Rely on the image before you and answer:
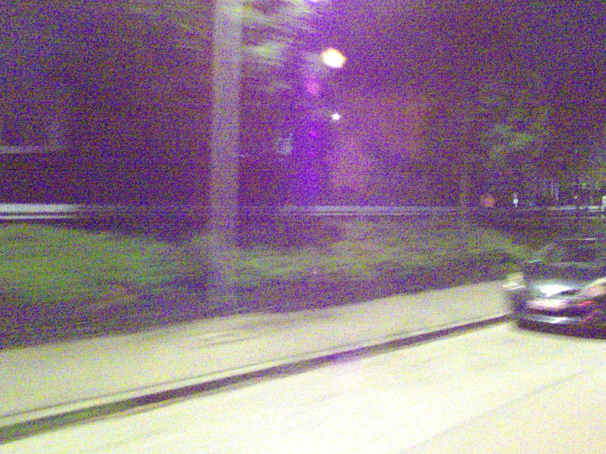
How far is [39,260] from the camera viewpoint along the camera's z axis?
8251 millimetres

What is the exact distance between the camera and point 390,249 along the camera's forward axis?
13001mm

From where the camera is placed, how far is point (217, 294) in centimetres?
829

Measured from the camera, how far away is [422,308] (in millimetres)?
8907

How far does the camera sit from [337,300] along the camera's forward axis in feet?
31.4

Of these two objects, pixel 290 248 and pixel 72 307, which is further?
pixel 290 248

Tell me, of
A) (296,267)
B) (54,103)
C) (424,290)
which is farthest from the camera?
(54,103)

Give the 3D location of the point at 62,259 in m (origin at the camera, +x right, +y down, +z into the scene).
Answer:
(-3.95, 0.53, 8.41)

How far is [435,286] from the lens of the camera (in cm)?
1172

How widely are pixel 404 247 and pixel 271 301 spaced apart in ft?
18.3

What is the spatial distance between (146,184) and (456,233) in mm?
11882

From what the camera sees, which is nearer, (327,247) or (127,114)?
(327,247)

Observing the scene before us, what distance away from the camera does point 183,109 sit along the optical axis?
11.8m

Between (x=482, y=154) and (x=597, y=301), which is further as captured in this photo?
(x=482, y=154)

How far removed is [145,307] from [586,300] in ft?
21.0

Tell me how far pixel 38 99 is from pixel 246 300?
13.6 m

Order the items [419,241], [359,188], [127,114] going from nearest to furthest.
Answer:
[419,241] → [127,114] → [359,188]

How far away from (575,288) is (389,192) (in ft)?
68.5

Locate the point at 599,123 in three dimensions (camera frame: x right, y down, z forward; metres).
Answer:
(13.02, -4.39, 22.00)

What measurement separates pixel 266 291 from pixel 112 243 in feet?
9.65

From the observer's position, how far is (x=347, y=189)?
26.4m

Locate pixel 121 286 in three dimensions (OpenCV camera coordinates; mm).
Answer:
(-2928, 922, 8227)

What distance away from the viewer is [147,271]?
856 cm
